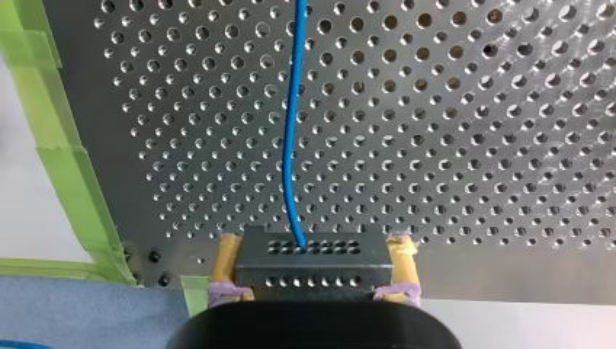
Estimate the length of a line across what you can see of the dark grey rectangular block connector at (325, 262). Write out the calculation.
Real size ≈ 3.8 cm
Edge pixels: (237, 262), (390, 262)
Apparent size = 390 − 237 = 153 px
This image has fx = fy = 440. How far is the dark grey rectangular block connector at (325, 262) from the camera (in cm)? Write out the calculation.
Depth = focal length × real size / apparent size = 440 × 3.8 / 153 = 10.9 cm
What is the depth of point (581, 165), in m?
0.299
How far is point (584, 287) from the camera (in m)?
0.357
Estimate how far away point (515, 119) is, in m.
0.288
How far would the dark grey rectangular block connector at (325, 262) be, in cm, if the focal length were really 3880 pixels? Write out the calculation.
Depth = focal length × real size / apparent size = 3880 × 3.8 / 153 = 96.4 cm
